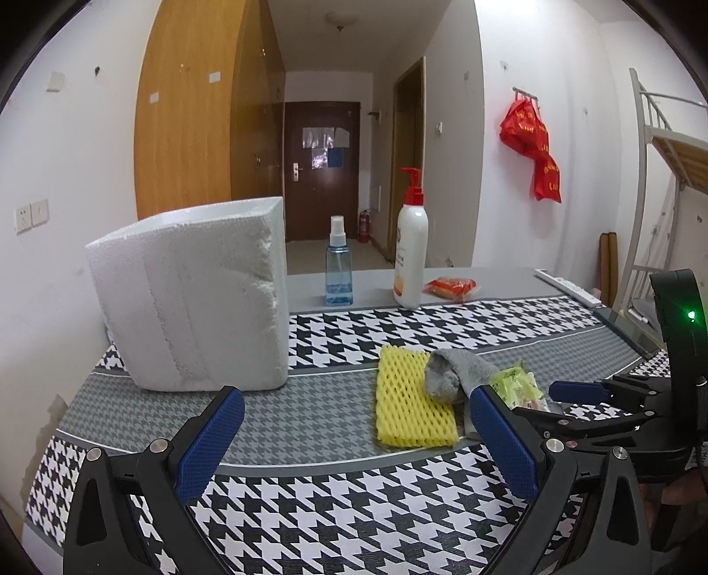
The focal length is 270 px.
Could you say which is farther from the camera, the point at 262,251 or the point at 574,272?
the point at 574,272

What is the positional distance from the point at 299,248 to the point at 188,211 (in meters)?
3.237

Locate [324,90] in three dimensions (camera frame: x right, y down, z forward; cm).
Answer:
(-43.4, -297.7, 284.0)

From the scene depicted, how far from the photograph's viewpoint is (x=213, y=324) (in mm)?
199

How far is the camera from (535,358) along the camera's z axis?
0.283m

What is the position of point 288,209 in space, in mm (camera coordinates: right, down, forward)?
(-949, -1372, 3555)

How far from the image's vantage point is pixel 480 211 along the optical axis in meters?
1.280

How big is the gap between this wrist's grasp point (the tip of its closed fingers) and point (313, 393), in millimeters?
128

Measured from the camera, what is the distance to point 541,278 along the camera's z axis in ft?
1.774

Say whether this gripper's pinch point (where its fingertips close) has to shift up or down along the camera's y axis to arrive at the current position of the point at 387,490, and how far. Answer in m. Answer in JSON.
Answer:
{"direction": "down", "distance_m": 0.091}

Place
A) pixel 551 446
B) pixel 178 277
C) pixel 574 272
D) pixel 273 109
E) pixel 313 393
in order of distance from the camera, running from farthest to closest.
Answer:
pixel 273 109, pixel 574 272, pixel 313 393, pixel 178 277, pixel 551 446

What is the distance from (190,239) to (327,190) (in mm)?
3730

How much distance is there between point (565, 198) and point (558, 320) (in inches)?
61.88

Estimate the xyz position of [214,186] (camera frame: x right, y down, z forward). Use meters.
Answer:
(-0.699, -0.596, 1.117)

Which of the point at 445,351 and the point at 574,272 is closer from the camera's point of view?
the point at 445,351

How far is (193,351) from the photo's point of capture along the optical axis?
20.5cm

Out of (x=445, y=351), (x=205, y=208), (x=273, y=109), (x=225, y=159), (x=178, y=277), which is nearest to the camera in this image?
(x=178, y=277)

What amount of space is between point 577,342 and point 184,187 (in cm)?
157.6

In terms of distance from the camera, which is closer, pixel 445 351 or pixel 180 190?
pixel 445 351

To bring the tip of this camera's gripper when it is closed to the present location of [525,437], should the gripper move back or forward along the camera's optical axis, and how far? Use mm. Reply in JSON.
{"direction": "back", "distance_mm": 62}

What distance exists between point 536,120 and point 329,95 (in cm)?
302.2

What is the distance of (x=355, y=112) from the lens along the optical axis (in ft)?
10.013

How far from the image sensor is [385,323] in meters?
0.359

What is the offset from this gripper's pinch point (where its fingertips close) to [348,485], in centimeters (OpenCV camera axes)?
(-0.5, 8.9, 3.0)

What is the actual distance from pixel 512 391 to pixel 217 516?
0.241m

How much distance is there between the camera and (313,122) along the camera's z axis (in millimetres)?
3047

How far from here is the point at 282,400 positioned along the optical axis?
9.18 inches
